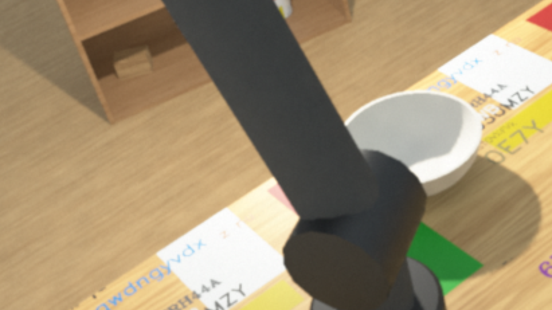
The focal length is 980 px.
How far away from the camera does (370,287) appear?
2.268 feet

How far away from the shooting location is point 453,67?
1.039 metres

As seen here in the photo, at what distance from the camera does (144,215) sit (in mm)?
2018

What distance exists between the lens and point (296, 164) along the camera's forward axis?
65.9cm

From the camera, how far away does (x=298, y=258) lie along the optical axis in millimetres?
703

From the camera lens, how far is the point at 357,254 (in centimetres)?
67.2

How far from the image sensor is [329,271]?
698 millimetres
